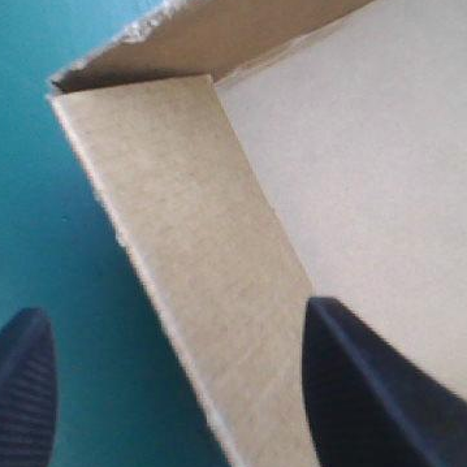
How far forward of the tool tip is the box near (350, 116), along the tool axis? Use a full sentence. The remaining forward travel before the fingers are even with the box near (350, 116) is 16.7cm.
How far left or right should I steer the arm to line up with the box near (350, 116)? Use a full sentence. Seen from the wrist camera, the box near (350, 116) is offset from the fingertips by 7.7cm to the right.
